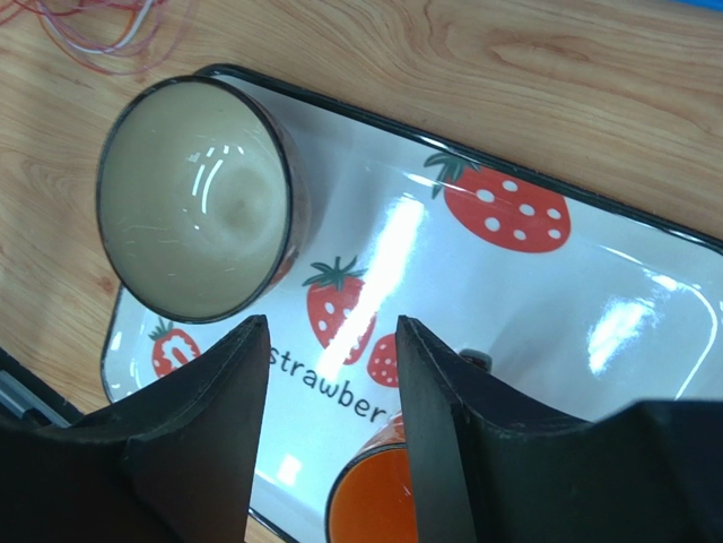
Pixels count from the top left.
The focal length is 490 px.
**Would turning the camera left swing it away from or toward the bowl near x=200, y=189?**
toward

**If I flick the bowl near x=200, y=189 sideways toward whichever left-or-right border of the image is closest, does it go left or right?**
left

